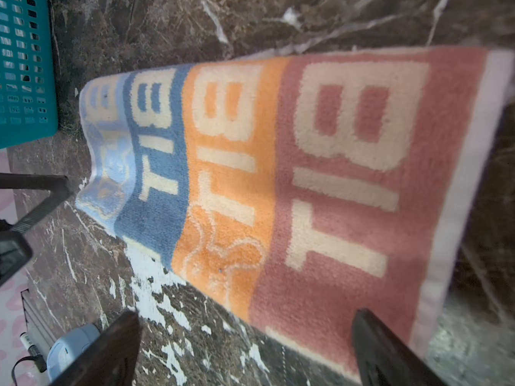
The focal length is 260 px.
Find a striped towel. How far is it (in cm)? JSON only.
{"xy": [290, 175], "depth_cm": 11.6}
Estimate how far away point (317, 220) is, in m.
0.12
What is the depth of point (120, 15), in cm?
21.4
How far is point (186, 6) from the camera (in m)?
0.17
